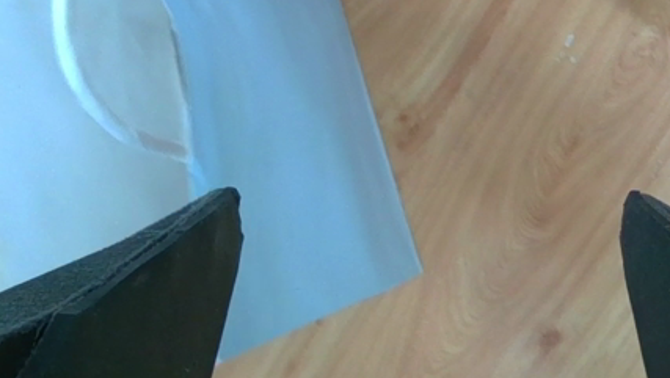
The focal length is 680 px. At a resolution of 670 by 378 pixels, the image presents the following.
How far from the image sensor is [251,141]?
0.26m

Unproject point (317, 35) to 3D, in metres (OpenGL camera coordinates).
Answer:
(-0.009, 0.090, -0.395)

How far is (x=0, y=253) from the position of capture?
31.3cm

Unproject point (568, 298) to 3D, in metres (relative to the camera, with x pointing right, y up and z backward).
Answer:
(0.152, -0.072, -0.432)

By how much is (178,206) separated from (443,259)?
174 millimetres

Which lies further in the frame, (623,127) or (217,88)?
(623,127)

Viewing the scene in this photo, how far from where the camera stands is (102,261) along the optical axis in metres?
0.11

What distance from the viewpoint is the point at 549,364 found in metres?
0.43

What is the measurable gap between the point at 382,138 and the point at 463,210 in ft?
0.25

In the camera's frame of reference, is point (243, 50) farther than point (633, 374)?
No

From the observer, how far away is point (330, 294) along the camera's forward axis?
12.14 inches

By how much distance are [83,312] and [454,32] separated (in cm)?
40.9

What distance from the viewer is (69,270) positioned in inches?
4.16

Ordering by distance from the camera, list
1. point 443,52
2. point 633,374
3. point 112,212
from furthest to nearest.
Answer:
1. point 443,52
2. point 633,374
3. point 112,212

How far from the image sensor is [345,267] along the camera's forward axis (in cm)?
33.1

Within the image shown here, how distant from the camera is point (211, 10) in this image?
25.7 centimetres

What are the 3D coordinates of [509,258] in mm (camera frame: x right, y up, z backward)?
(116, -46, -445)

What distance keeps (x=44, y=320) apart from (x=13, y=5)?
31.7 centimetres

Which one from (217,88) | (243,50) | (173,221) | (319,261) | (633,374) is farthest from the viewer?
(633,374)

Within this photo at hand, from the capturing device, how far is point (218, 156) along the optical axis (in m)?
0.23

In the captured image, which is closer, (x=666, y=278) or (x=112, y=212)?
(x=666, y=278)

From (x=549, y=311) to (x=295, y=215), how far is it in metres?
0.23

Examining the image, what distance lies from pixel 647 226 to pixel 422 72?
0.35m
